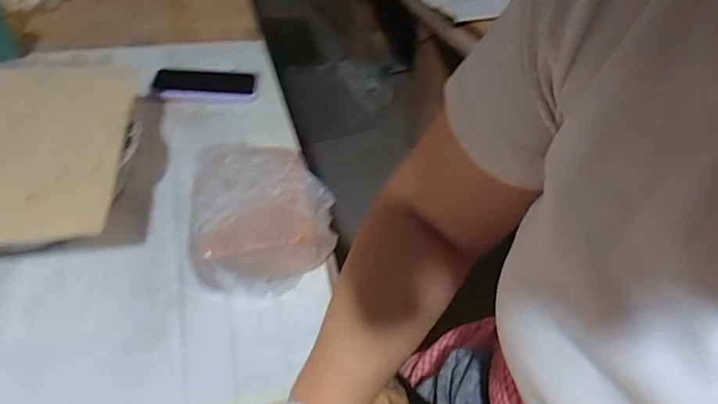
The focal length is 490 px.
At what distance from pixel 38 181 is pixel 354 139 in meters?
1.356

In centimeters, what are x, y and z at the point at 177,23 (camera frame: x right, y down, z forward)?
(-37.9, -37.2, 101.2)

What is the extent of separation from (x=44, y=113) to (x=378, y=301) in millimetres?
434

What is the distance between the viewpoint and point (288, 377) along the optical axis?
40.1 centimetres

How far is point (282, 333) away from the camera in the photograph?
1.420 feet

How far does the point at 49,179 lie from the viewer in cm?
45.0

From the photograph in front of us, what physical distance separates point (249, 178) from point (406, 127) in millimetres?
1149

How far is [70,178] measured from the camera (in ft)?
1.492

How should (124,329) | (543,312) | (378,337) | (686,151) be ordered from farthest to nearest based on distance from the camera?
(124,329) > (378,337) > (543,312) > (686,151)

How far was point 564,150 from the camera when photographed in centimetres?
21.5

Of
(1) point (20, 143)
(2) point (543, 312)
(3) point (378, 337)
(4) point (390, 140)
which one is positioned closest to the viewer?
(2) point (543, 312)

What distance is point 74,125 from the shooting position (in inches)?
20.25

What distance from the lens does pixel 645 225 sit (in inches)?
7.04

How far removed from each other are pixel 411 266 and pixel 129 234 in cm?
32.2

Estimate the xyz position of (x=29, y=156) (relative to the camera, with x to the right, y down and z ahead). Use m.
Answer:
(-0.319, -0.043, 0.470)

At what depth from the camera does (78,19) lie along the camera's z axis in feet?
3.138

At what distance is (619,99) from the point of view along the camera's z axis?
0.189 metres

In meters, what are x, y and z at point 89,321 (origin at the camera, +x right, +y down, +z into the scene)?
(-0.238, 0.105, 0.429)

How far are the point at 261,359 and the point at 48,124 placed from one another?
34.1 centimetres

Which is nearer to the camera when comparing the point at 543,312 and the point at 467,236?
the point at 543,312

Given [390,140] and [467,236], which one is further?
[390,140]

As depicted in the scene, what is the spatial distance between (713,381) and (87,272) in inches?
19.14

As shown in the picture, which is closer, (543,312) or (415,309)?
(543,312)
